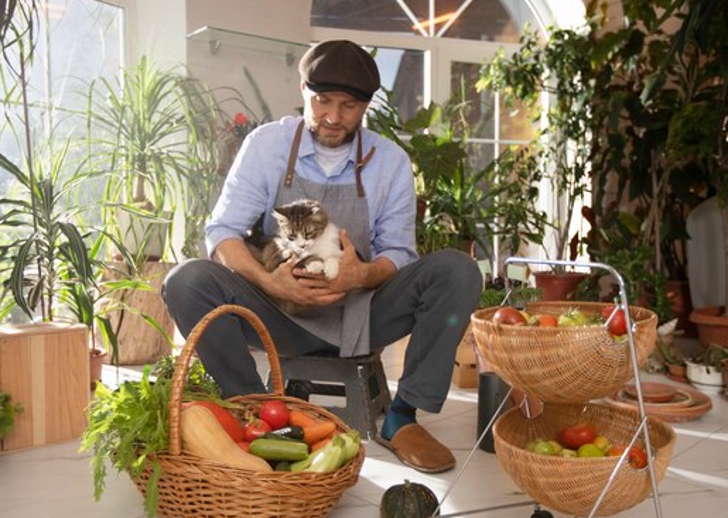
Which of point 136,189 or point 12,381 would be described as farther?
point 136,189

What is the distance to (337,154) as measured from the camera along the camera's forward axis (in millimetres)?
2159

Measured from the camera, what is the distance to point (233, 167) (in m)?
2.15

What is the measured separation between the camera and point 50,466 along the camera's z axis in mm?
1874

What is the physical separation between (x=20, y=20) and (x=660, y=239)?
2.99 m

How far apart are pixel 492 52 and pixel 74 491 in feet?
12.9

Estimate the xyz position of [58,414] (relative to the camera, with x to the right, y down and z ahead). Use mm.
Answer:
(-900, 458, 2057)

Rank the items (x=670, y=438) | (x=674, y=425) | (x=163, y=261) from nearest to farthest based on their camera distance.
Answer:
(x=670, y=438)
(x=674, y=425)
(x=163, y=261)

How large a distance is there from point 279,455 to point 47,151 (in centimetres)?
217

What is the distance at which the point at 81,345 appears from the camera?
2.08 m

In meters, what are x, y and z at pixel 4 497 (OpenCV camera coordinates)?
(-0.86, 0.57, 1.66)

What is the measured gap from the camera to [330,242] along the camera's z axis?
1.93m

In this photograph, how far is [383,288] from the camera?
82.1 inches

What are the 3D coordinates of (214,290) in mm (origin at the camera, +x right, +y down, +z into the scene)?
(-414, 86, 1950)

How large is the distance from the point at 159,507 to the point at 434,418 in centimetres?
113

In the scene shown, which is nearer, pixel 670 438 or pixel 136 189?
pixel 670 438

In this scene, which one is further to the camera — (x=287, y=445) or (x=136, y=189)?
(x=136, y=189)

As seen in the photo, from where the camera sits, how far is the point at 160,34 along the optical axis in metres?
3.50

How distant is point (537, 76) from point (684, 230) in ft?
4.02

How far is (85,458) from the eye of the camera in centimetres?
195

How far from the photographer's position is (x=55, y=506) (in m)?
1.62

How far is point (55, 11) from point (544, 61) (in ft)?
8.58

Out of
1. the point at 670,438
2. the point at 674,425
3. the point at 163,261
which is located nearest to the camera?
the point at 670,438
